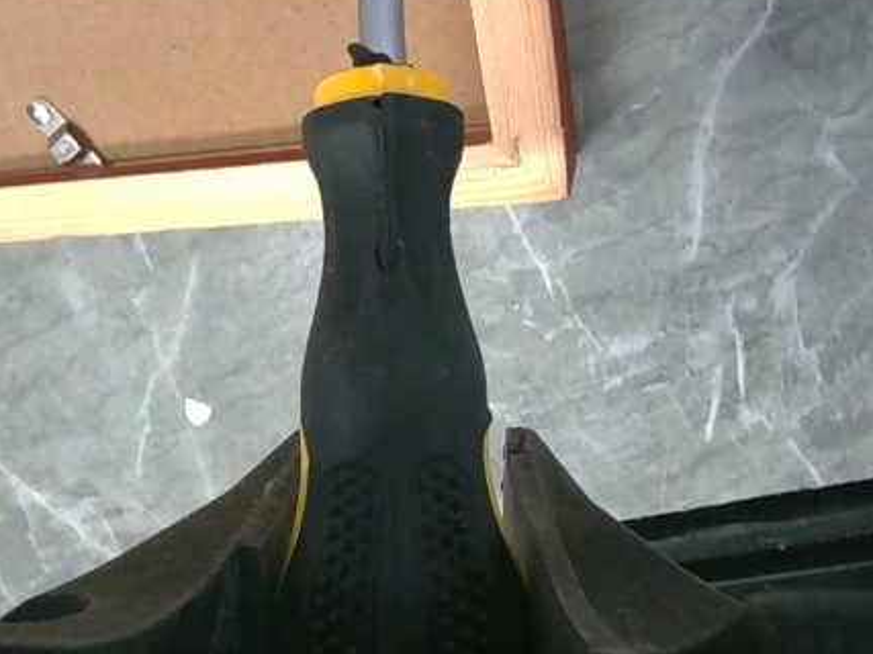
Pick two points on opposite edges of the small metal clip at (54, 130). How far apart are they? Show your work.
Actual size ≈ 1.8 cm
Edges: (29, 101), (83, 164)
Apparent size = sqrt((83 - 29)^2 + (164 - 101)^2) = 83 px
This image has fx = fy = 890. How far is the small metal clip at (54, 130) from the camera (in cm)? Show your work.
Distance = focal length * actual size / apparent size = 890 * 1.8 / 83 = 19.3 cm
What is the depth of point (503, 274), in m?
0.215
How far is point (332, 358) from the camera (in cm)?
10.4
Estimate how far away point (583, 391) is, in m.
0.231
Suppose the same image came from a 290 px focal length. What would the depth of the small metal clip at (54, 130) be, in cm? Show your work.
Distance = focal length * actual size / apparent size = 290 * 1.8 / 83 = 6.3 cm
